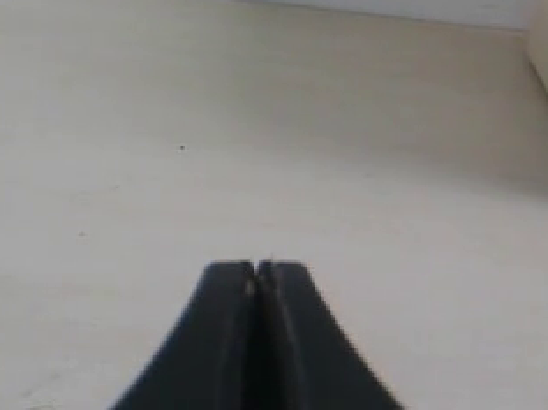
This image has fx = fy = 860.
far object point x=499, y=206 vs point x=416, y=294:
Point x=499, y=206
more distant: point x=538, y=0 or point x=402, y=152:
Point x=538, y=0
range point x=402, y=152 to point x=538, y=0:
0.187 metres
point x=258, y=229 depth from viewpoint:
0.447 metres
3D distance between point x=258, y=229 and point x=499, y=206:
0.140 metres
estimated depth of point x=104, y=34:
0.604 metres
